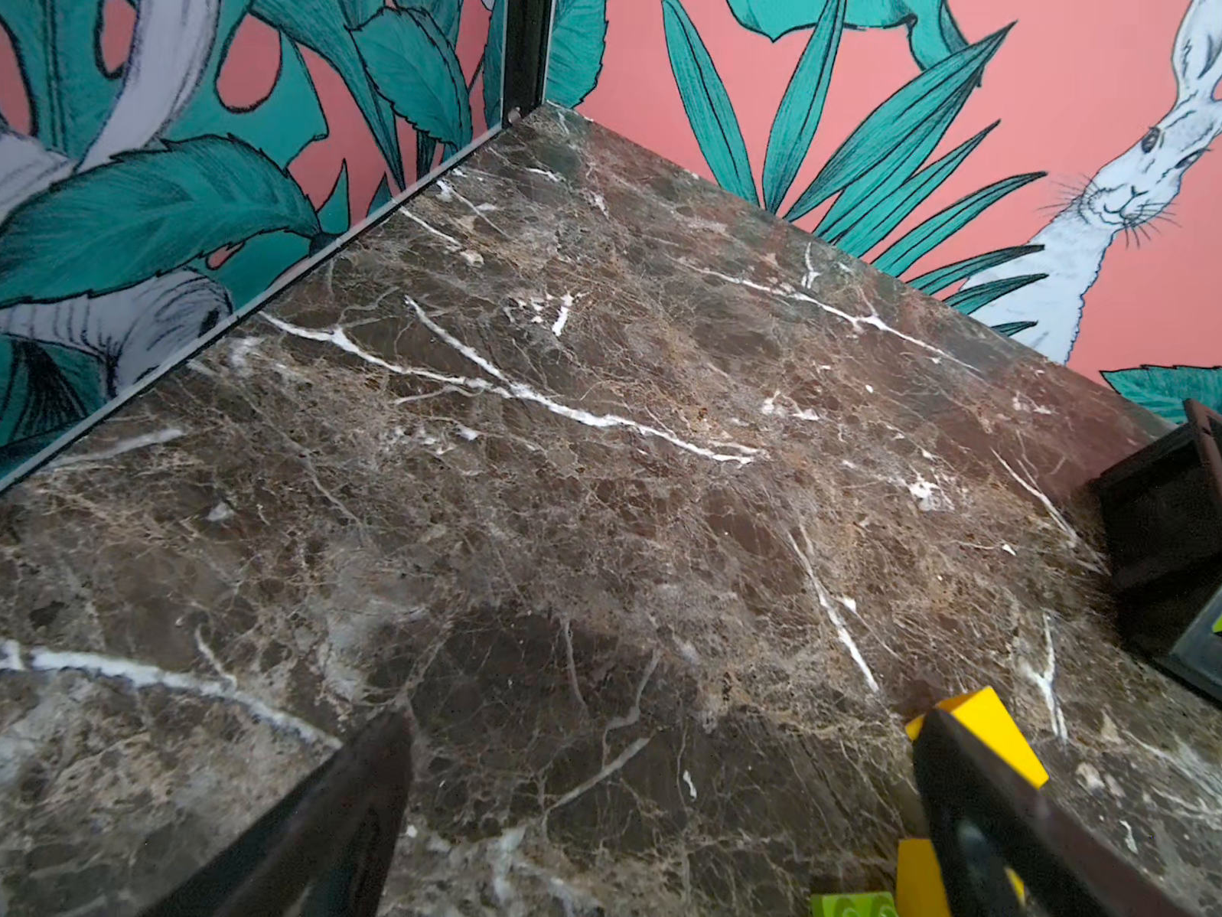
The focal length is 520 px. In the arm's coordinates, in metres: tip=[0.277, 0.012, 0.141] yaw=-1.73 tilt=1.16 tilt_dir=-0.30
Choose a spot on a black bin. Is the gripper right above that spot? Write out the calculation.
Black bin: pixel (1210, 505)
Going straight down, the gripper lands at: (544, 813)
Gap right in the image ≈ 0.371 m
Gap up in the image ≈ 0.145 m
Image right, in the arm's axes = (cos(yaw), sin(yaw)) = (cos(-1.73), sin(-1.73)) = (-0.159, -0.987)
Image up, in the arm's axes = (-sin(yaw), cos(yaw)) = (0.987, -0.159)
Move = gap right × image right + gap up × image up = 0.371 × (-0.159, -0.987) + 0.145 × (0.987, -0.159) = (0.084, -0.389) m
Target = tip + move = (0.277, 0.012) + (0.084, -0.389) = (0.361, -0.377) m
Distance to move = √(0.084² + (-0.389)²) = 0.398 m
Lined up (within 0.02 m)? 0.398 ≥ 0.02, so no
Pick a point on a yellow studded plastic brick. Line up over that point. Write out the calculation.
Yellow studded plastic brick: pixel (975, 706)
Going straight down, the gripper lands at: (544, 813)
Gap right in the image ≈ 0.185 m
Gap up in the image ≈ 0.038 m
Image right, in the arm's axes = (cos(yaw), sin(yaw)) = (cos(-1.73), sin(-1.73)) = (-0.159, -0.987)
Image up, in the arm's axes = (-sin(yaw), cos(yaw)) = (0.987, -0.159)
Move = gap right × image right + gap up × image up = 0.185 × (-0.159, -0.987) + 0.038 × (0.987, -0.159) = (0.008, -0.189) m
Target = tip + move = (0.277, 0.012) + (0.008, -0.189) = (0.285, -0.177) m
Distance to move = √(0.008² + (-0.189)²) = 0.189 m
Already lined up (within 0.02 m)? 0.189 ≥ 0.02, so no
